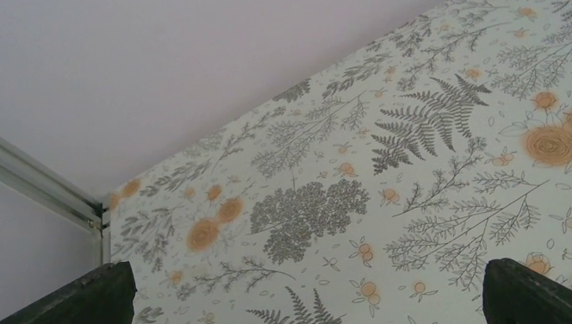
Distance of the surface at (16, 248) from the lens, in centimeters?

Around 41.8 cm

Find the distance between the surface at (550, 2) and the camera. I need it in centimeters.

Around 42.7 cm

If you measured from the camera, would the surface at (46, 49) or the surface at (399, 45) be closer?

The surface at (46, 49)

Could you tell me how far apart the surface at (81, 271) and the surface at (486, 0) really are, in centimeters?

Around 63.1 cm

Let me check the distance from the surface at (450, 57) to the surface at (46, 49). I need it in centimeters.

Around 45.9 cm

